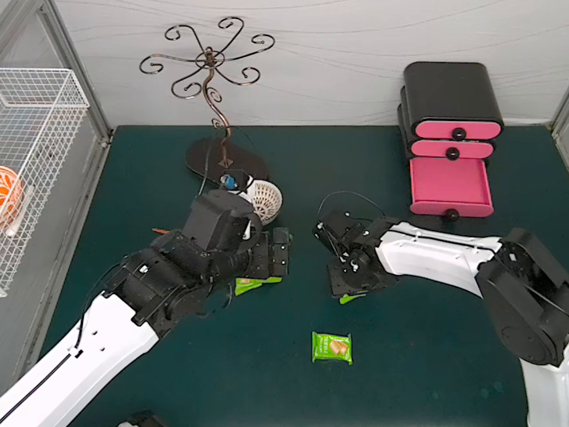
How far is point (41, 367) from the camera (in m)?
0.44
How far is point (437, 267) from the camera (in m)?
0.61
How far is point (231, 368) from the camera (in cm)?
86.4
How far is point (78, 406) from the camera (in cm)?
44.5
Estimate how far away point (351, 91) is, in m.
1.20
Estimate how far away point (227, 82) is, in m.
0.86
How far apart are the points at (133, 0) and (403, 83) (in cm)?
63.3
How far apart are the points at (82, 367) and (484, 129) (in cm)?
87.6
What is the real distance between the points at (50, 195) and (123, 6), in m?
0.49
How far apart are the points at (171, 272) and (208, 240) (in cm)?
5.2
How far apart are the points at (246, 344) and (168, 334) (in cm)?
41.3
